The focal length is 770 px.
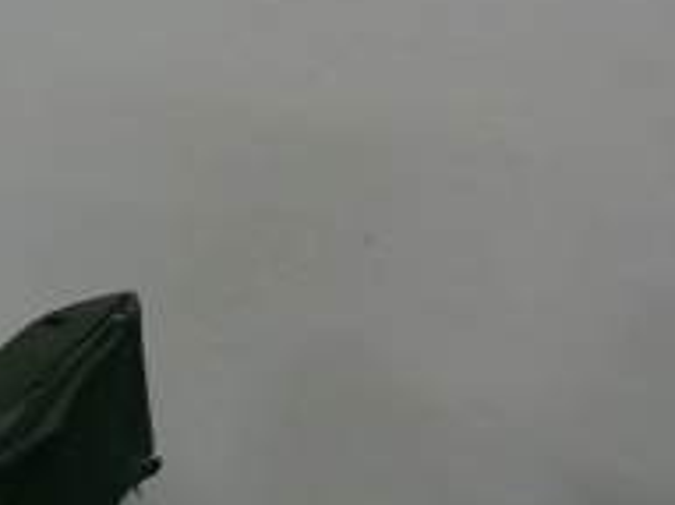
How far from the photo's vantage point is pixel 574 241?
0.150 metres

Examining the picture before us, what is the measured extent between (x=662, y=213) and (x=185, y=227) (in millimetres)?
96

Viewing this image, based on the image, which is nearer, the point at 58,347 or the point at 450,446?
the point at 58,347

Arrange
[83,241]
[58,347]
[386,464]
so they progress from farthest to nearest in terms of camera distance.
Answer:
[83,241] → [386,464] → [58,347]

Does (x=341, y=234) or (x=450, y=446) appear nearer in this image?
(x=450, y=446)

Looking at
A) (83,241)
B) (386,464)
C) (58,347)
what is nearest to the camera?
(58,347)

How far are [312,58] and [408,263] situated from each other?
5.5cm

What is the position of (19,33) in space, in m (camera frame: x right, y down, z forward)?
(-0.069, -0.047, 0.175)

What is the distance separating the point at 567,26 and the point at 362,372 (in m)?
0.099

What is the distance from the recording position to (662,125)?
164 mm

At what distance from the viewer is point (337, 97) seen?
0.167 m

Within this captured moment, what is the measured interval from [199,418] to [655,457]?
79 millimetres

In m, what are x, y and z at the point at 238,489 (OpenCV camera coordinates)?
(-0.016, 0.039, 0.125)

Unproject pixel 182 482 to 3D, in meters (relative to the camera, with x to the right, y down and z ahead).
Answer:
(-0.025, 0.037, 0.125)

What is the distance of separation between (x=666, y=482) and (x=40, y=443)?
0.103 m

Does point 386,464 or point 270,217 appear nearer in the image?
point 386,464

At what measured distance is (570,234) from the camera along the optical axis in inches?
5.94

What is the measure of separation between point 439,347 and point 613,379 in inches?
1.27

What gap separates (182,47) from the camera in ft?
0.570

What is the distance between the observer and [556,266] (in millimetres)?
147

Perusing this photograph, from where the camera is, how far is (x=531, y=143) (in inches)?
6.37

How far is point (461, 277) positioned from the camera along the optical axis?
0.146 metres

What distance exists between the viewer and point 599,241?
0.493ft
